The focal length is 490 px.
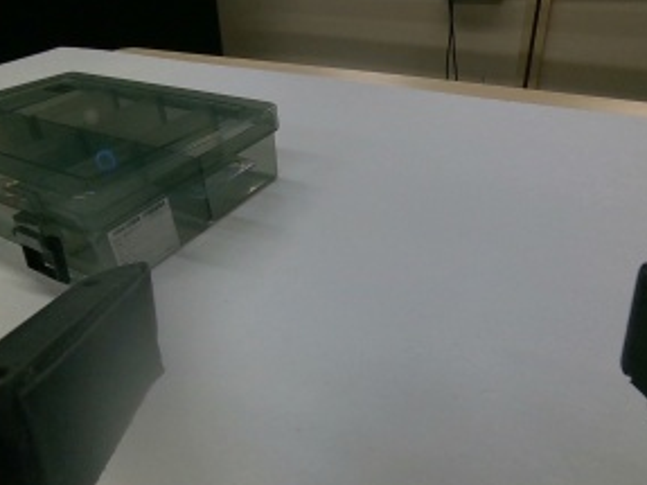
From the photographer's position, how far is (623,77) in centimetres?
130.1

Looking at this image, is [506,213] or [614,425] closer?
[614,425]

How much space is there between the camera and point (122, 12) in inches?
44.61

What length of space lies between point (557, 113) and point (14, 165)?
35.7 centimetres

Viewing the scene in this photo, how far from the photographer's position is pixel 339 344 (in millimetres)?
192

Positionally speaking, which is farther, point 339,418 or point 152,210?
point 152,210

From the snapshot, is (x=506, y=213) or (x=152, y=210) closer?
(x=152, y=210)

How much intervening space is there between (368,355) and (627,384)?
91 mm

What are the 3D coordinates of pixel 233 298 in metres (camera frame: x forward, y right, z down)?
(0.219, -0.040, 0.025)

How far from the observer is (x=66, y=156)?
28.8 centimetres

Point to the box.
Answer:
[80,156]

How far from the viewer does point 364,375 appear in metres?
0.178

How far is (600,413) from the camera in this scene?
0.156m

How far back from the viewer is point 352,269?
23.0cm

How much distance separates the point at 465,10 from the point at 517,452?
1.468 meters

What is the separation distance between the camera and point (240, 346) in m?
0.195

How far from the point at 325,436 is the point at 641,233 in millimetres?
187

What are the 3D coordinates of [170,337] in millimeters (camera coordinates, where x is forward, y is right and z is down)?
(202, -62, 39)
